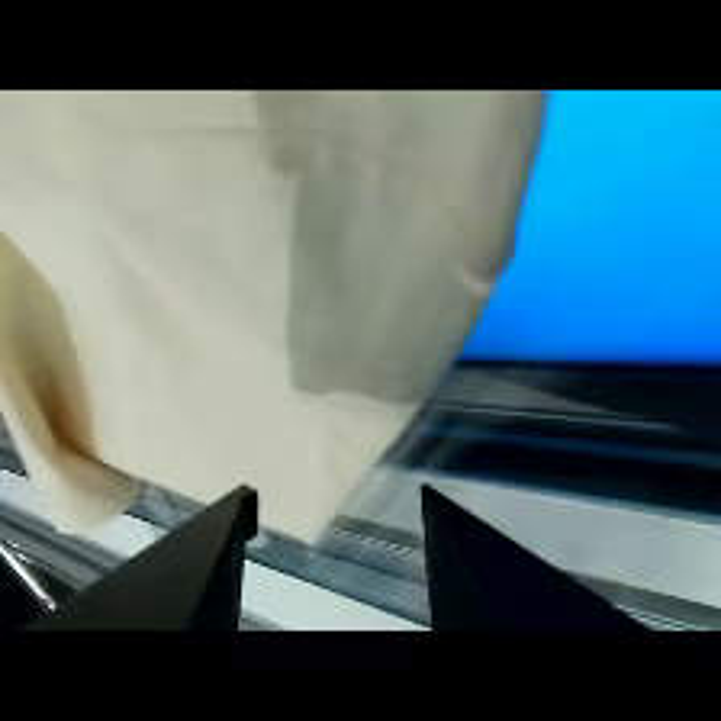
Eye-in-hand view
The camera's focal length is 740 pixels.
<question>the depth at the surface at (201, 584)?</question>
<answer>about 11.9 cm</answer>
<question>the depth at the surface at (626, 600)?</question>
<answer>about 19.1 cm</answer>
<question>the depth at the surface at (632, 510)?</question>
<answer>about 17.0 cm</answer>
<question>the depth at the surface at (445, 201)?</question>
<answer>about 14.7 cm</answer>
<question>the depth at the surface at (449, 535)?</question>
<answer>about 13.7 cm</answer>
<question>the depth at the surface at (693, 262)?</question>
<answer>about 12.5 cm</answer>
